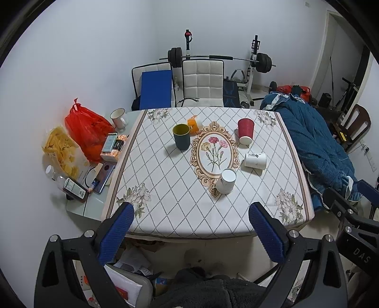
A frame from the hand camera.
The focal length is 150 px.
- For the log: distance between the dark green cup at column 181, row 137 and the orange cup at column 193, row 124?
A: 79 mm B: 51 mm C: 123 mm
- C
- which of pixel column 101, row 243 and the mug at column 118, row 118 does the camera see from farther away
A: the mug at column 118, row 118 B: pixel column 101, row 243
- A
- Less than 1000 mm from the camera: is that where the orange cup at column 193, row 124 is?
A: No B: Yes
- B
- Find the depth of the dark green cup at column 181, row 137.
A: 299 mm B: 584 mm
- B
